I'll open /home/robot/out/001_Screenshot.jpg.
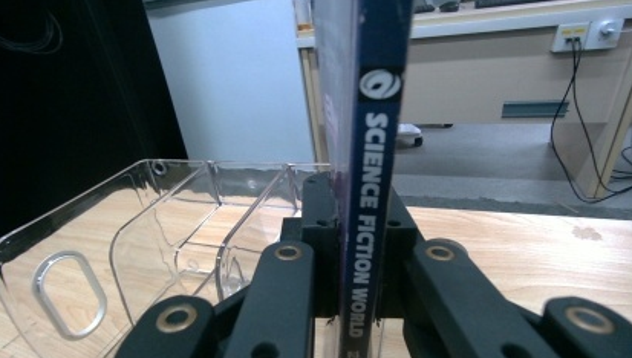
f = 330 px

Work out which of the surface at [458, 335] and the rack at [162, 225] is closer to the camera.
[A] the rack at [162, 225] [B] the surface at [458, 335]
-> [B] the surface at [458, 335]
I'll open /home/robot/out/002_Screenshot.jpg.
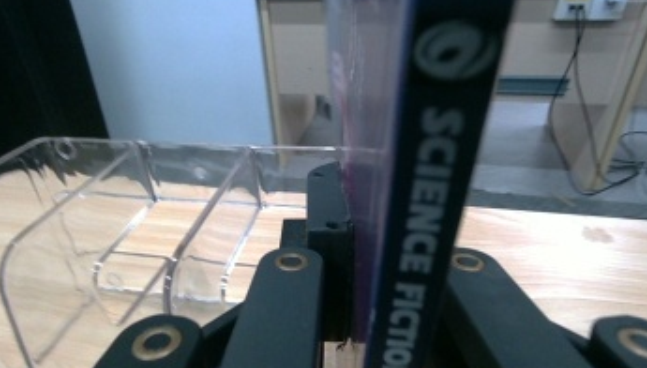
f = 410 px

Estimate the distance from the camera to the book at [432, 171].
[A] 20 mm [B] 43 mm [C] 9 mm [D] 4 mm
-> [B] 43 mm
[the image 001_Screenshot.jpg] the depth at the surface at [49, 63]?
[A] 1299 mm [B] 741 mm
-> [A] 1299 mm
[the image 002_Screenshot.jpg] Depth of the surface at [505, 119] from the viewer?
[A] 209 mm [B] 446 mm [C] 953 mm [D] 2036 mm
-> [D] 2036 mm
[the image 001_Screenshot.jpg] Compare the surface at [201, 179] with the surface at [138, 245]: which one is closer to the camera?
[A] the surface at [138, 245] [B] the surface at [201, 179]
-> [A] the surface at [138, 245]
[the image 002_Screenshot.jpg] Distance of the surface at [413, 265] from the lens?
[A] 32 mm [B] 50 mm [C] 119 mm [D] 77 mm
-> [B] 50 mm
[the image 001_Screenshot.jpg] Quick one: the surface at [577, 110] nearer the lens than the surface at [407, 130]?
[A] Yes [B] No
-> [A] Yes
